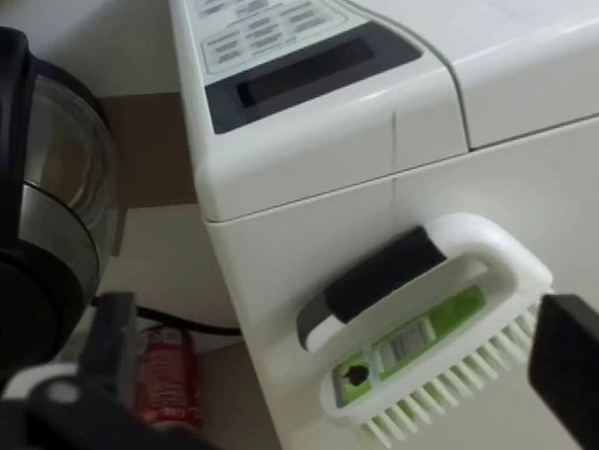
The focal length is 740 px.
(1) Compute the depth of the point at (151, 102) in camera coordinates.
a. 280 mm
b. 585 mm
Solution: b. 585 mm
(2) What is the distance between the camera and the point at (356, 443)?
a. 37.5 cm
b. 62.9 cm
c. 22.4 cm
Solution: a. 37.5 cm
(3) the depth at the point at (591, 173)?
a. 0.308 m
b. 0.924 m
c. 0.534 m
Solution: a. 0.308 m
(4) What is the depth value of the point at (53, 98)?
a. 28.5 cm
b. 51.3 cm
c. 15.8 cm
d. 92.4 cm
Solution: b. 51.3 cm
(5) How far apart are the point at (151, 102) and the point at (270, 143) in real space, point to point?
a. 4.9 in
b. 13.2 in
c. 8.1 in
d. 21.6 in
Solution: b. 13.2 in
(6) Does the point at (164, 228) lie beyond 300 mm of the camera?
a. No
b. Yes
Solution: b. Yes
